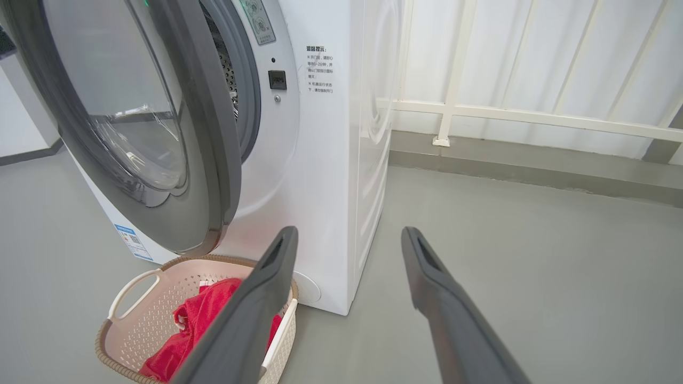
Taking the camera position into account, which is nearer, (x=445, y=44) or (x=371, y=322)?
(x=371, y=322)

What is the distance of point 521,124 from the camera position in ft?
3.892

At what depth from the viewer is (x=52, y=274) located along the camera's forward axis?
687mm

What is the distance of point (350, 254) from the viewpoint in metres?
0.468

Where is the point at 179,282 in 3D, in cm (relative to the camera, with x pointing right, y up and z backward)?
(-33.1, -15.0, -54.2)

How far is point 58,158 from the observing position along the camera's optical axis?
1.392 meters

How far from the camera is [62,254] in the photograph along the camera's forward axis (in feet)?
2.478

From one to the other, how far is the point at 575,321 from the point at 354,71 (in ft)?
2.307

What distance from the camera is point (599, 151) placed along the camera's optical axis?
1128 millimetres

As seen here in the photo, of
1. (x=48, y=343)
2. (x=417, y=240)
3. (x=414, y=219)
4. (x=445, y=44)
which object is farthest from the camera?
(x=445, y=44)

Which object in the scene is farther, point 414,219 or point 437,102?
point 437,102

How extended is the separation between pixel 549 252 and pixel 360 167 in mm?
694

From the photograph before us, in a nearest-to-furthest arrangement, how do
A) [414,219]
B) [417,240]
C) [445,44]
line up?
1. [417,240]
2. [414,219]
3. [445,44]

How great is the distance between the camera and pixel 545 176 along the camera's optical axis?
1.035m

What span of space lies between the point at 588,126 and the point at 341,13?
1246 millimetres

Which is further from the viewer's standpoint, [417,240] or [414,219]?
[414,219]

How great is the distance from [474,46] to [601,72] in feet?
1.560

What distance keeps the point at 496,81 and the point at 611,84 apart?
404 mm

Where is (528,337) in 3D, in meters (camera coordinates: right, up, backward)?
(0.397, -0.267, -0.534)

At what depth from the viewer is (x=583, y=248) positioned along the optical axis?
2.491 feet

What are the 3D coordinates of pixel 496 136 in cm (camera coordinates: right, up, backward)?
(75.9, 35.6, -125.2)

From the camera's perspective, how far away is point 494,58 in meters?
1.084

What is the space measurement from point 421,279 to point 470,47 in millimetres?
1342
